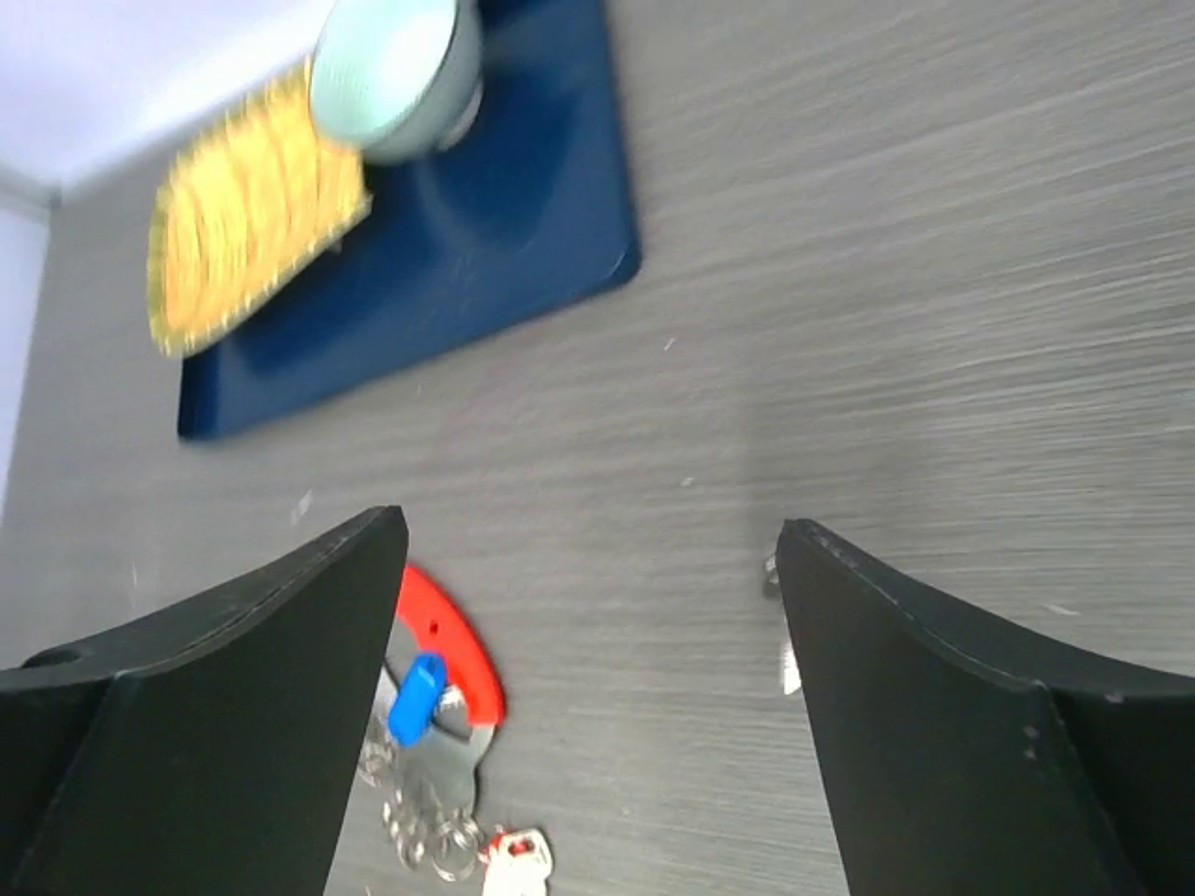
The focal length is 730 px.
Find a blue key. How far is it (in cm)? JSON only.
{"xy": [424, 682], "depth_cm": 35.8}
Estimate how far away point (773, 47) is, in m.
0.332
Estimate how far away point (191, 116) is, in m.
0.609
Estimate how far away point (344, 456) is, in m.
0.430
